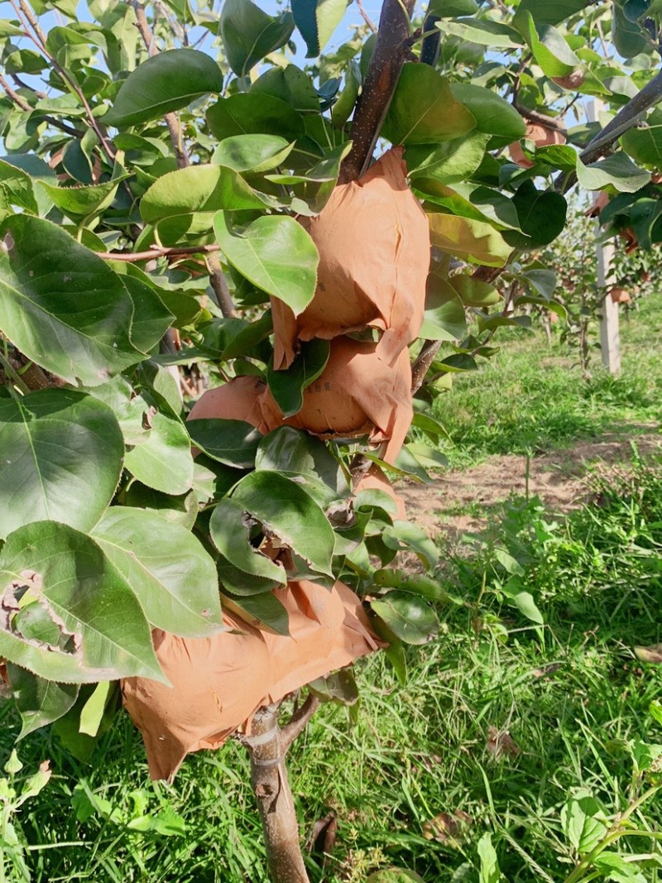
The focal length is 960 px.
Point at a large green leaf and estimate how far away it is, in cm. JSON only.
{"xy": [162, 570], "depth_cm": 64.9}
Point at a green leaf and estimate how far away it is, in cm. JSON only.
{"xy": [199, 194], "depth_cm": 65.5}
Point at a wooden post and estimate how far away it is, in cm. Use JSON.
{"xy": [605, 284], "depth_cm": 486.1}
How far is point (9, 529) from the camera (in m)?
0.591
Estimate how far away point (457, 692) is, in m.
1.801
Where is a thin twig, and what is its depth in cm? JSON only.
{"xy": [158, 252], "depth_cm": 70.4}
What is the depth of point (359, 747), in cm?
165.2
